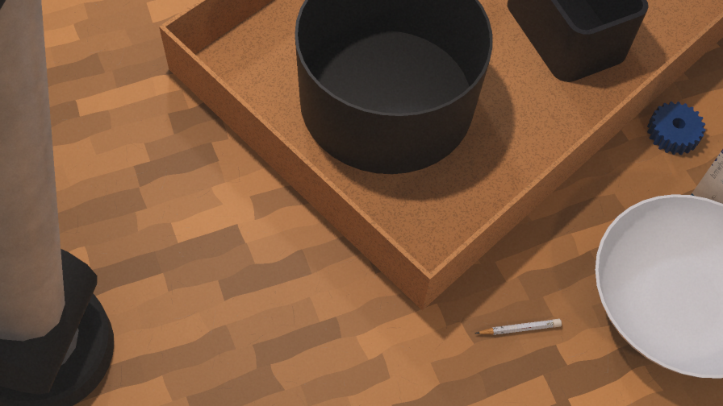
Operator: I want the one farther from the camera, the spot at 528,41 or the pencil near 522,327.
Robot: spot at 528,41
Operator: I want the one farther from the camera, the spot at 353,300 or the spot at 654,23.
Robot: spot at 654,23
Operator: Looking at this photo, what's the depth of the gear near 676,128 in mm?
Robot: 1040
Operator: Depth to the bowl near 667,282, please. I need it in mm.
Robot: 967
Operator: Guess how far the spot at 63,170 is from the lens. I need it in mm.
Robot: 1008
